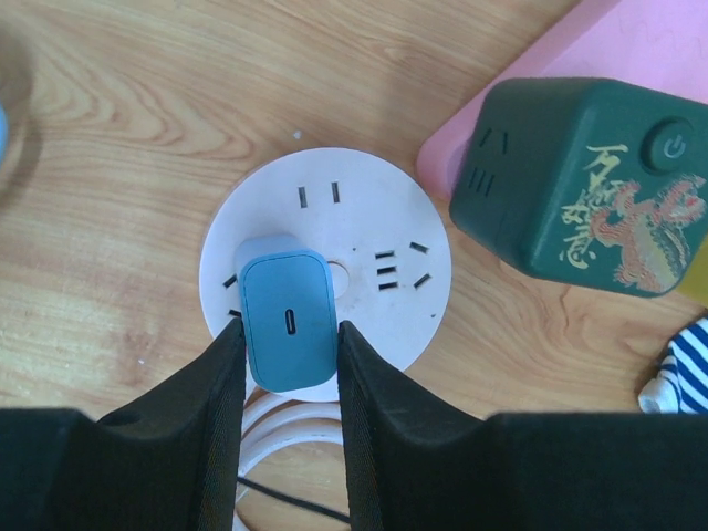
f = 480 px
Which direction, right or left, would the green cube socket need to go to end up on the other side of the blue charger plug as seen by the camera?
left
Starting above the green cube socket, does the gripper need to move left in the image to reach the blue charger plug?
yes
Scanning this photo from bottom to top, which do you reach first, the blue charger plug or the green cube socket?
the blue charger plug
